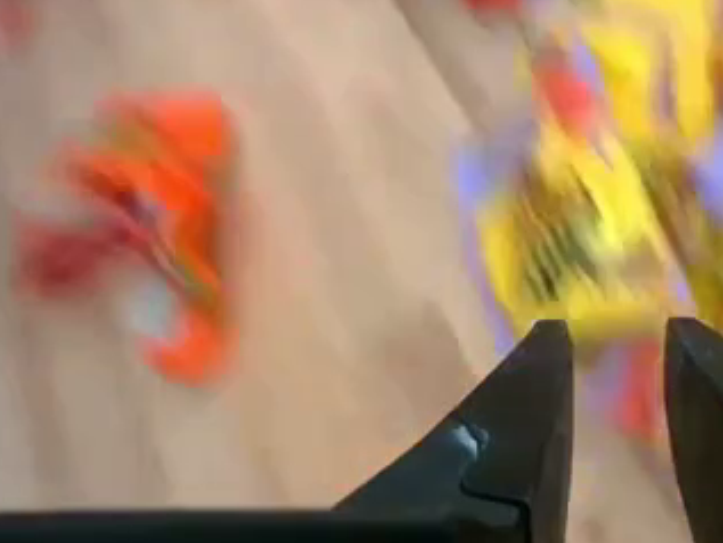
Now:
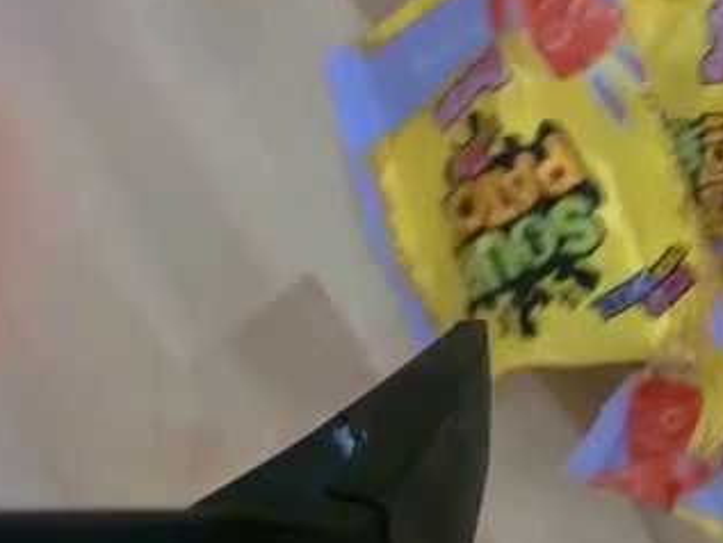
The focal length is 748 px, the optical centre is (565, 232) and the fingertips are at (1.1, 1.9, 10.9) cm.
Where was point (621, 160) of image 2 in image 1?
[613, 196]
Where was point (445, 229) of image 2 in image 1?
[511, 251]
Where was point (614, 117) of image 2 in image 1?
[607, 167]
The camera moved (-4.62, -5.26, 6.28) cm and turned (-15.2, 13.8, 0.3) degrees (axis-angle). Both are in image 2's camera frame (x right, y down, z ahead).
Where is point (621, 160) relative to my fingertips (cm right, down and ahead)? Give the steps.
Match in image 1: (613, 196)
Lens distortion: small
With the camera's turn undone = (613, 196) rotated by (15.2, -13.8, -0.3) degrees = (427, -13)
Disparity in x = 427 − 621 = -194 px
Pixels from centre = 427 − 565 = -138 px
Depth = (focal length × move right − pixels from centre × move ahead) ÷ disparity = (748 × (-4.62) − (-138) × 6.28) ÷ (-194) = (-3455.76 − (-866.64)) ÷ (-194) = -2589.12 ÷ (-194) = 13.3 cm
Right of the camera = (x − centre x) × depth ÷ focal length = (621 − 565) × 13.3 ÷ 748 = 1.0 cm
Down from the camera = (y − centre y) × depth ÷ focal length = (160 − 232) × 13.3 ÷ 748 = -1.3 cm
Offset = (right, down, depth) − fingertips = (1.0, -1.3, 13.3) − (1.1, 1.9, 10.9) = (-0.1, -3.2, 2.4) cm
Between the fingers? no
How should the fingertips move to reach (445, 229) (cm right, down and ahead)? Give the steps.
Match in image 1: (511, 251)
Lens distortion: small
With the camera's turn undone = (511, 251) rotated by (15.2, -13.8, -0.3) degrees = (317, 45)
Disparity in y = 45 − 229 = -184 px
Pixels from centre = 45 − 232 = -187 px
Depth = (focal length × move down − pixels from centre × move ahead) ÷ disparity = (748 × (-5.26) − (-187) × 6.28) ÷ (-184) = (-3934.48 − (-1174.36)) ÷ (-184) = -2760.12 ÷ (-184) = 15.0 cm
Right of the camera = (x − centre x) × depth ÷ focal length = (445 − 565) × 15.0 ÷ 748 = -2.4 cm
Down from the camera = (y − centre y) × depth ÷ focal length = (229 − 232) × 15.0 ÷ 748 = -0.1 cm
Offset = (right, down, depth) − fingertips = (-2.4, -0.1, 15.0) − (1.1, 1.9, 10.9) = (-3.5, -2.0, 4.1) cm
Between the fingers? no
